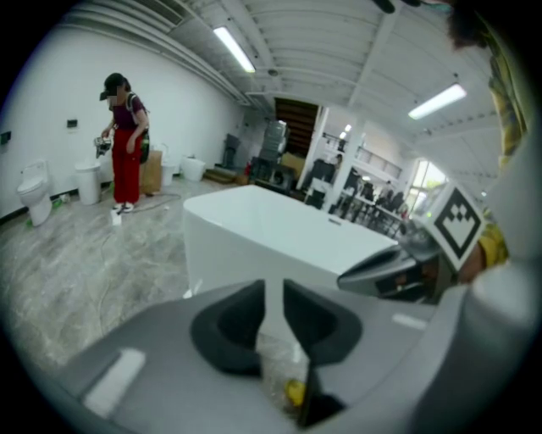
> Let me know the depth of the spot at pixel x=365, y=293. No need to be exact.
roughly 5 inches
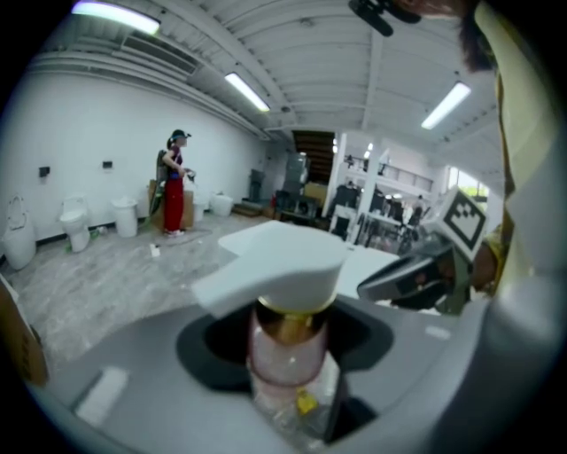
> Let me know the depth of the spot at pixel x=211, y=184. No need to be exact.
roughly 118 inches
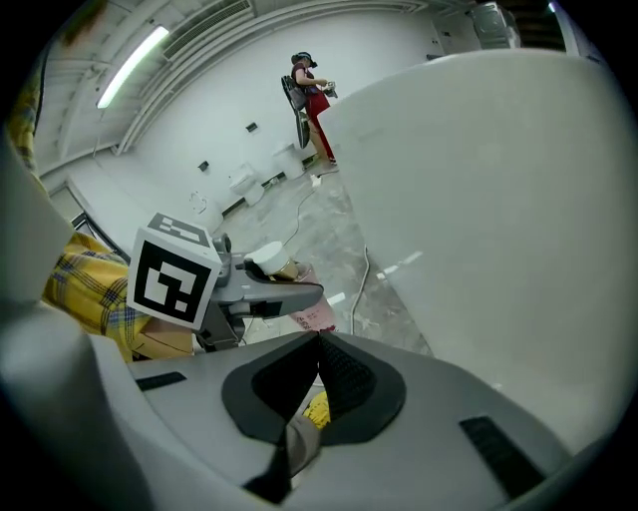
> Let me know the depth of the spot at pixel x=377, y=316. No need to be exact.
roughly 19 inches
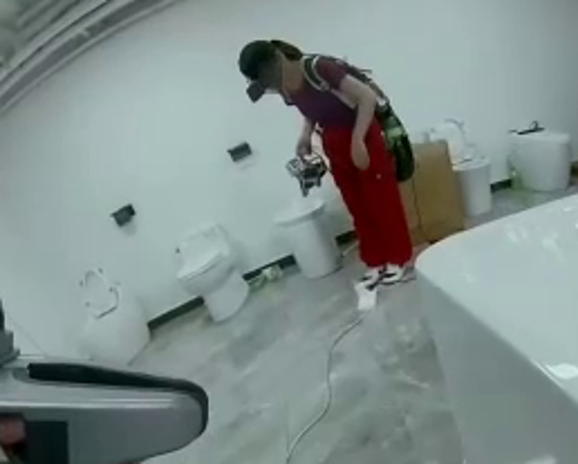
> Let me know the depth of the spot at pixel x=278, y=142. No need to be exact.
roughly 115 inches
